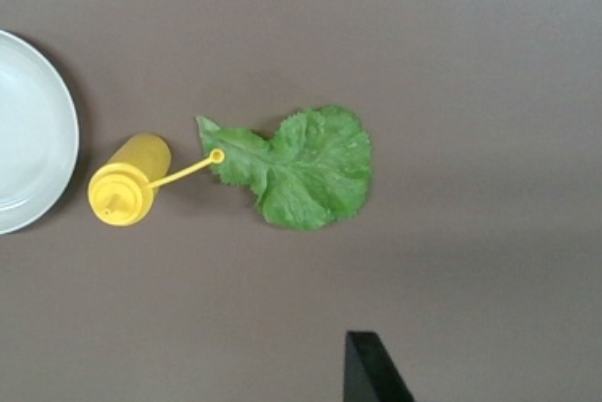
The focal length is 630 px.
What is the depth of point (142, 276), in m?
0.612
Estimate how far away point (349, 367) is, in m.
0.144
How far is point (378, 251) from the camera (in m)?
0.600
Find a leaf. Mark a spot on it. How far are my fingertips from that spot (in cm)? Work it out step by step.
Where the fingertips would meet: at (168, 346), depth ≈ 16.4 cm
Leaf: at (307, 173), depth ≈ 57.3 cm
Forward = object depth - fingertip depth = 57.3 - 16.4 = 40.9 cm
Right of the fingertips ≈ 10.1 cm
Down from the fingertips ≈ -1.0 cm
Straight-line distance = √(forward² + right² + down²) = √(40.9² + 10.1² + (-1.0)²) = 42.1 cm
